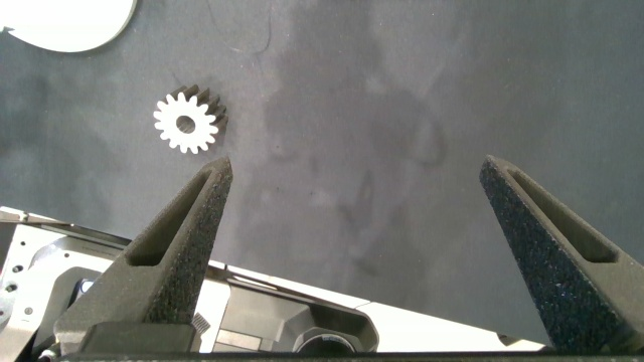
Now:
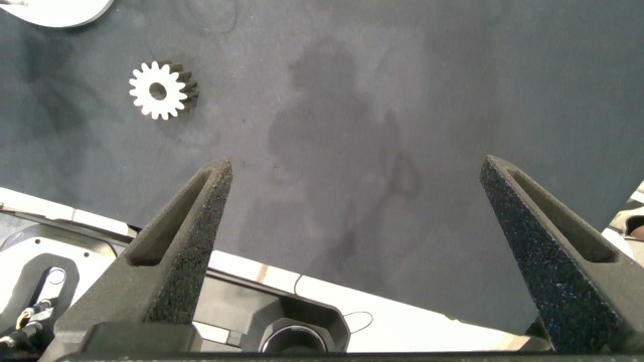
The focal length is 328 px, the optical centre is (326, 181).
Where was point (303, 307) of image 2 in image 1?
[333, 314]
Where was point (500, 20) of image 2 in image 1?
[577, 35]
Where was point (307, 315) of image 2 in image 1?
[337, 323]
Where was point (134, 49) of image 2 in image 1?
[155, 72]
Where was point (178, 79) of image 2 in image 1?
[207, 112]
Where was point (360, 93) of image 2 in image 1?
[408, 117]
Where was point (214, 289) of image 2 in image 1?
[244, 298]
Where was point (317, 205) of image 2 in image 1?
[354, 229]
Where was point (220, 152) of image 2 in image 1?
[252, 178]
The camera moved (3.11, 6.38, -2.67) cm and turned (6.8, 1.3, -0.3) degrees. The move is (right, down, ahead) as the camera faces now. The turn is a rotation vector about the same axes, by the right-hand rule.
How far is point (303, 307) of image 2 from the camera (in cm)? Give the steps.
In image 1: (333, 314)
Lens distortion: small
Without the rotation = (333, 314) rotated by (-6.8, -1.3, 0.3) degrees = (325, 362)
Parallax in y = 362 - 307 = 55 px
Pixels from centre = 362 - 181 = 181 px
Depth = (focal length · move down - pixels from centre · move ahead) / parallax = (328 · 6.38 - 181 · (-2.67)) / 55 = (2092.64 - (-483.27)) / 55 = 2575.91 / 55 = 46.8 cm
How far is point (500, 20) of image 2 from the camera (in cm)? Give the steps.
In image 1: (577, 35)
Lens distortion: small
Without the rotation = (577, 35) rotated by (-6.8, -1.3, 0.3) degrees = (556, 83)
Parallax in y = 83 - 20 = 63 px
Pixels from centre = 83 - 181 = -98 px
Depth = (focal length · move down - pixels from centre · move ahead) / parallax = (328 · 6.38 - (-98) · (-2.67)) / 63 = (2092.64 - 261.66) / 63 = 1830.98 / 63 = 29.1 cm
